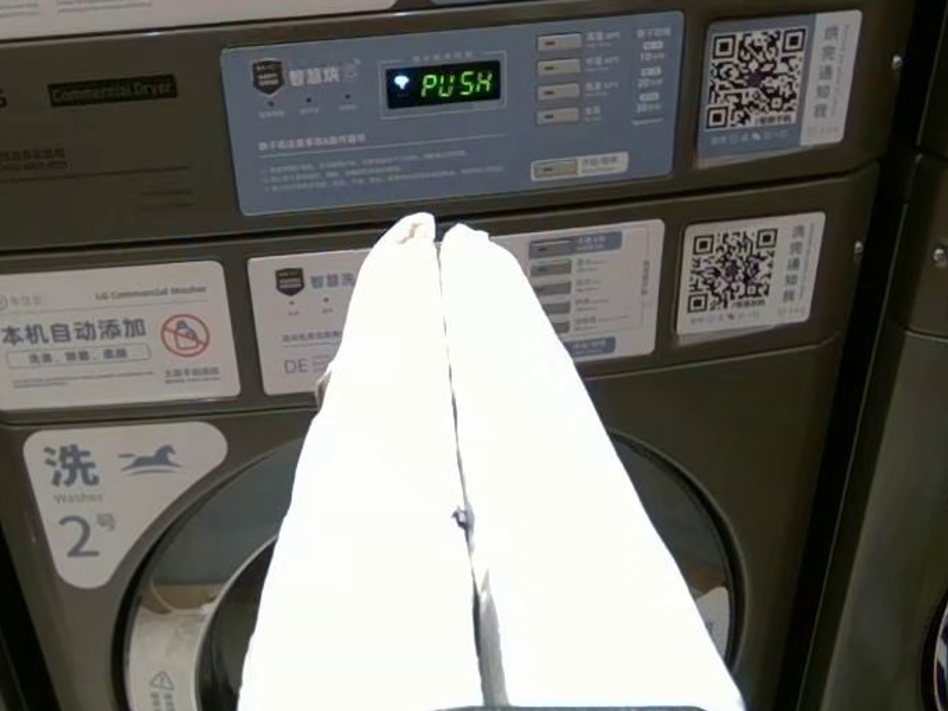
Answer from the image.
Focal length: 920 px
1. Jaw opening for the QR sticker located at (758, 56)? Use a full sentence.
To fit around the QR sticker located at (758, 56), the fingers should spread 2.6 inches.
2. How much is the distance from the dryer located at (139, 355) to the QR sticker located at (758, 56)? Use a full sentence.
A straight line from the dryer located at (139, 355) to the QR sticker located at (758, 56) would be 17.6 inches long.
3. What's the camera depth reading for the dryer located at (139, 355)? Use a full sentence.
The dryer located at (139, 355) lies at roughly 24.8 inches from the camera.
